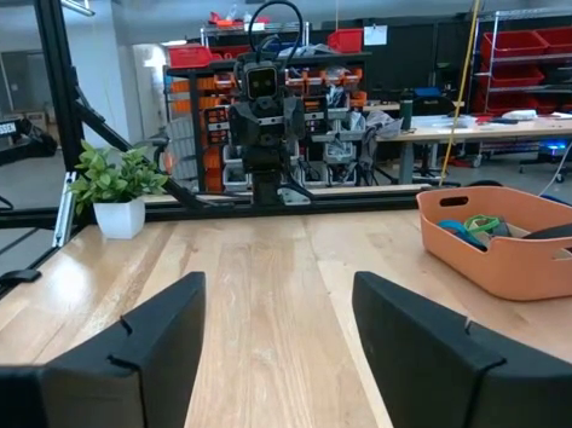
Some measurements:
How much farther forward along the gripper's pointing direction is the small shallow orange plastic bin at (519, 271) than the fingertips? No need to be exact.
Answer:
268 millimeters
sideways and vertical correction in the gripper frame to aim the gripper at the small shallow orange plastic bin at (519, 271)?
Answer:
Right: 281 millimeters; down: 138 millimeters
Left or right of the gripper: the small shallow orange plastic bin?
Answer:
Right
